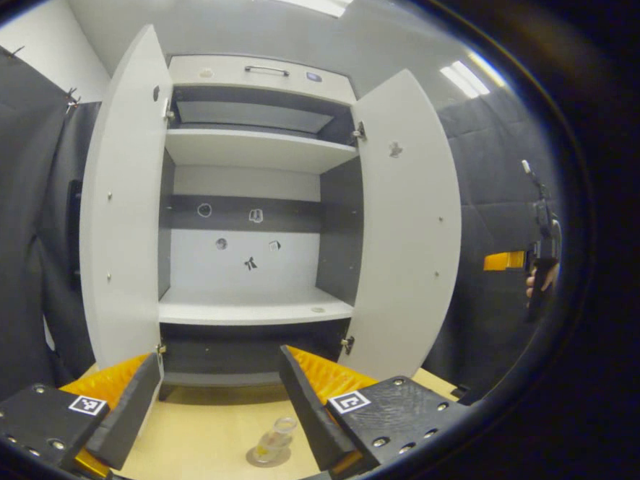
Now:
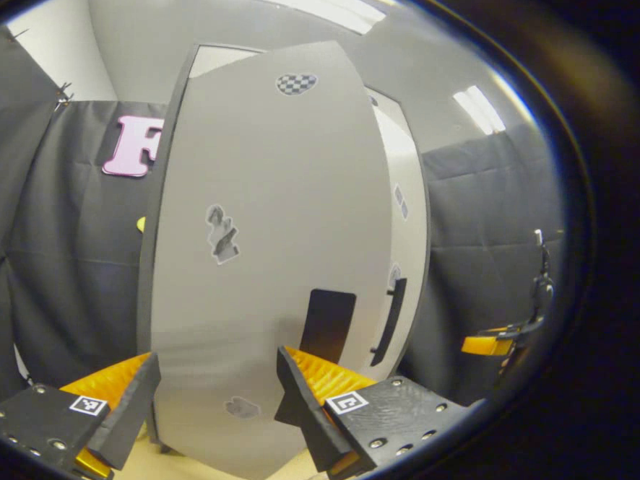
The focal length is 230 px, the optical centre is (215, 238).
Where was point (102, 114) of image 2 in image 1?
hidden
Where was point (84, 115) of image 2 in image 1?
[93, 114]
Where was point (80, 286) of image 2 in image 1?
hidden
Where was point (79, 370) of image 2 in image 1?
hidden
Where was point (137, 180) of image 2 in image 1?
hidden
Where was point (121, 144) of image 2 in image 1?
hidden
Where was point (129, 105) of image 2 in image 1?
hidden
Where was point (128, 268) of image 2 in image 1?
hidden
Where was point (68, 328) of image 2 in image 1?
hidden
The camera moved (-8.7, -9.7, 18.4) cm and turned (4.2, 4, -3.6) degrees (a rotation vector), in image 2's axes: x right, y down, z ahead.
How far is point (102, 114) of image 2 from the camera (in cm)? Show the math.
Same point in image 1: hidden, so can't triangulate
Depth by eye ~ 89.3 cm
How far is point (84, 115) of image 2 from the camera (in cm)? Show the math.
Same point in image 1: (93, 114)
Lens distortion: too large to triangulate
Depth by eye ~ 86.6 cm
